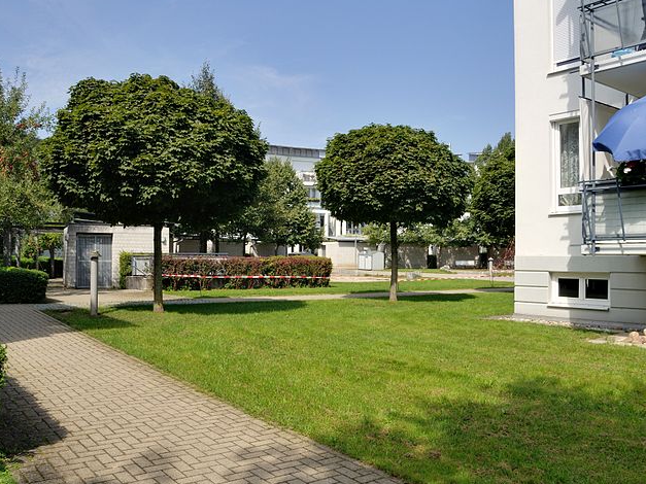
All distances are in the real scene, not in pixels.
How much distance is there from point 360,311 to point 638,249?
24.6 ft

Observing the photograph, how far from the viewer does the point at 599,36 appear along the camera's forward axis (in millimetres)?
11670

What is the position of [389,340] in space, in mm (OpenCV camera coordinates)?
(1198, 1756, 11062)

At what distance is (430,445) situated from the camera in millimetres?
5367

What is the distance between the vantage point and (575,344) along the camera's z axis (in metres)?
10.4

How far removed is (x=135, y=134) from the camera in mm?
12704

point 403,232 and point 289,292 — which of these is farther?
point 403,232

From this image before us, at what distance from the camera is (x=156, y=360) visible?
30.3ft

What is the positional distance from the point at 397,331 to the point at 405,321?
5.19 ft

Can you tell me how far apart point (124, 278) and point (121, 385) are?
61.2 feet

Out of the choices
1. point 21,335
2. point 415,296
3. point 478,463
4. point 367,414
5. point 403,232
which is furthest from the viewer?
point 403,232

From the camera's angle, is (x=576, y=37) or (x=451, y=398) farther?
(x=576, y=37)

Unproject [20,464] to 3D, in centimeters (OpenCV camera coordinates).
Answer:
(-239, 176, 492)

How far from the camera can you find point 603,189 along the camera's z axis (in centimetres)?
1066

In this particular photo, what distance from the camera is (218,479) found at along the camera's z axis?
15.3 feet

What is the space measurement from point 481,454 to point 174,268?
833 inches

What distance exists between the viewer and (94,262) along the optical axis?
1538cm

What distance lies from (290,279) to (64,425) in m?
22.4

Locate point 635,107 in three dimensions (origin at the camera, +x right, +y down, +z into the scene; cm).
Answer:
(515, -222, 1015)

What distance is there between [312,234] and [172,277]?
27.6 meters

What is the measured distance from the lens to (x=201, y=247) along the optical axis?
125 ft

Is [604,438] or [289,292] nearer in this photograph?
[604,438]

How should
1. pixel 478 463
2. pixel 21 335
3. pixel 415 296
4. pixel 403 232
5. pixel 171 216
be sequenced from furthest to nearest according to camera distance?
1. pixel 403 232
2. pixel 415 296
3. pixel 171 216
4. pixel 21 335
5. pixel 478 463
